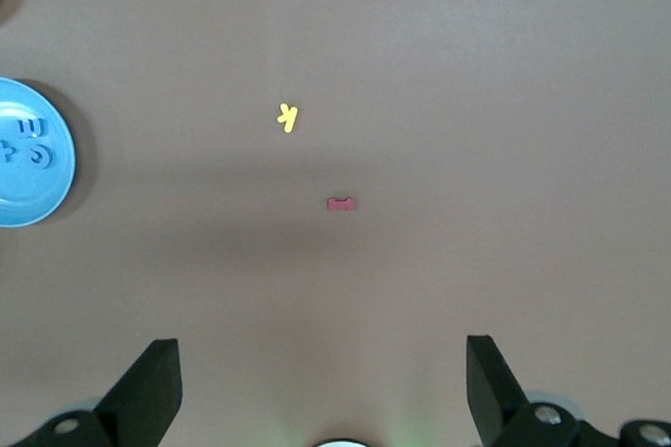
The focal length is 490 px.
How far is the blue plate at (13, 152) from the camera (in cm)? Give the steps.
Real size ≈ 19.2 cm
Edge pixels: (12, 81), (12, 226)
Apparent size = 226 - 81 = 145 px
Distance from the camera = focal length × real size / apparent size = 490 × 19.2 / 145 = 64.9 cm
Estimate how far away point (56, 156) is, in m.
0.642
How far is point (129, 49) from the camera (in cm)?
62.1
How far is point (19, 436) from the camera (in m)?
0.738
